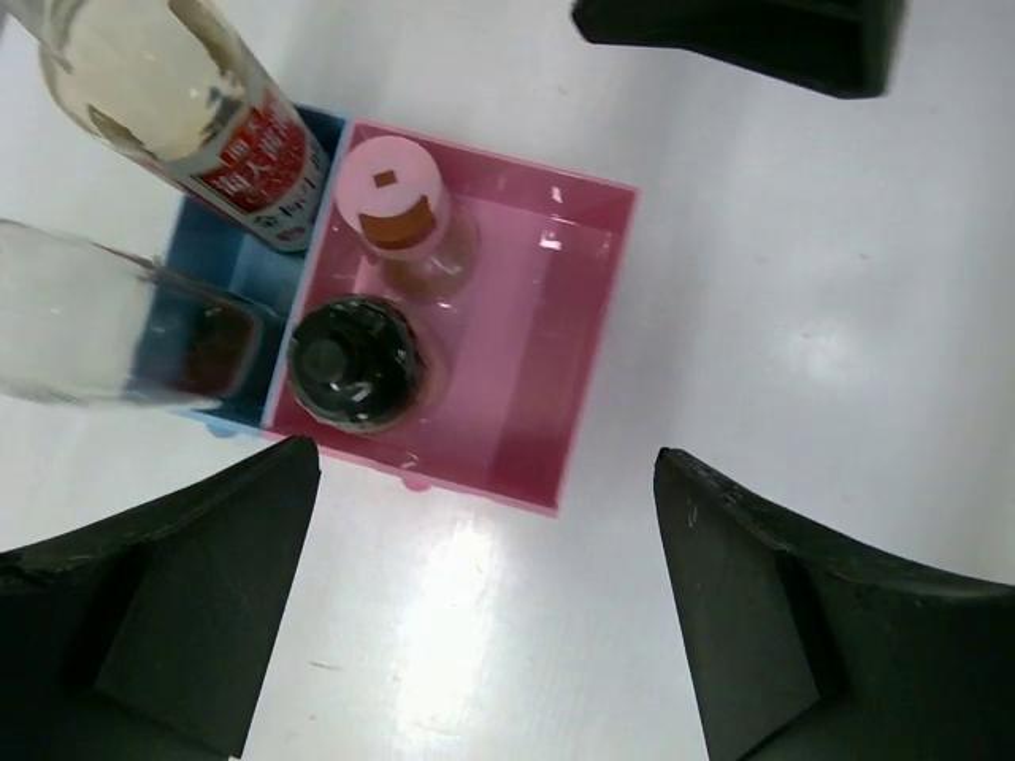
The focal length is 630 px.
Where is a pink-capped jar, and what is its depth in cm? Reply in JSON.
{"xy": [392, 198], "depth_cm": 26.9}
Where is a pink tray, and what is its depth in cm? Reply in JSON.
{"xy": [519, 333], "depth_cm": 37.4}
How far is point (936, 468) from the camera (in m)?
0.367
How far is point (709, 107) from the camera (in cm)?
38.1
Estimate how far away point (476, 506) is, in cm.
37.2
